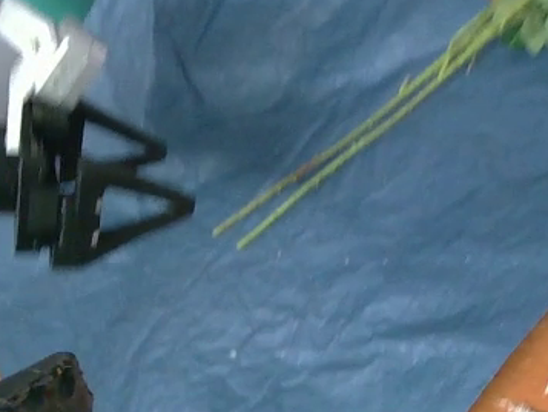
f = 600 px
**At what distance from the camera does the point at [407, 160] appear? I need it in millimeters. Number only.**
446

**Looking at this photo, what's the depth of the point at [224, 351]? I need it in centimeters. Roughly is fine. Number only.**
48

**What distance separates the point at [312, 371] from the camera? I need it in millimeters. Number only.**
424

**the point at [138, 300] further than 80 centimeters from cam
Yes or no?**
no

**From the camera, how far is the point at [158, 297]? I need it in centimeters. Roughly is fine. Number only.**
55

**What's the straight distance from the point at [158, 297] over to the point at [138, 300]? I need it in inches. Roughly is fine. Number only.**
1

